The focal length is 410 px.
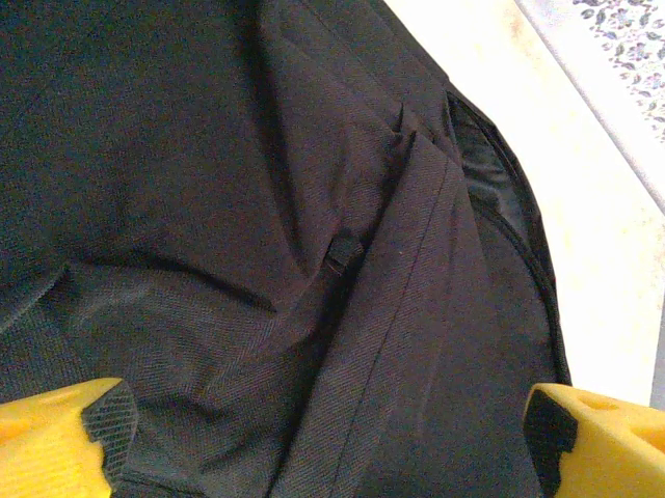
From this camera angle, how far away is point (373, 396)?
0.565 ft

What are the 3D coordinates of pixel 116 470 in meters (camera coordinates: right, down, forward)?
(-0.047, 0.049, 0.090)

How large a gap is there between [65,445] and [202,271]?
0.08 meters

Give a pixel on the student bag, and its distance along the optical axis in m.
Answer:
[260,208], 0.163 m

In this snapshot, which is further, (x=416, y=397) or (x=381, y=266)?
(x=416, y=397)

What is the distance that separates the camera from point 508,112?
48.5 centimetres

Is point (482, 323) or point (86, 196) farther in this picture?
point (482, 323)

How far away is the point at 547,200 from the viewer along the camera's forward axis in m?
0.52

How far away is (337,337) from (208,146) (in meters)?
0.09

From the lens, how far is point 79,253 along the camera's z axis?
0.441ft

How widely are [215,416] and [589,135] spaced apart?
668 millimetres

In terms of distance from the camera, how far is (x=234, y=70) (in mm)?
169

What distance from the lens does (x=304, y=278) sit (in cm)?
16.4

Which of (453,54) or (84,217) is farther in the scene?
(453,54)

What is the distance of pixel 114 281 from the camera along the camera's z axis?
5.19 inches

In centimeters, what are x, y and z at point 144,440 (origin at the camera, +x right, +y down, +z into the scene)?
(-6.2, 6.4, 13.9)

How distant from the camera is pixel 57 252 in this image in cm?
13.2

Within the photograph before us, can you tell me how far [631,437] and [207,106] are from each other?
16.3cm
